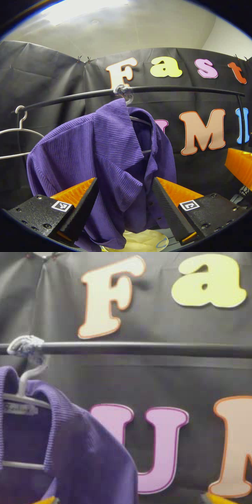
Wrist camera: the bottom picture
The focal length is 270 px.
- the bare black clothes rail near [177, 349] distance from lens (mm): 321
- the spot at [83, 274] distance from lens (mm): 999
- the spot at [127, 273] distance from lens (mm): 890
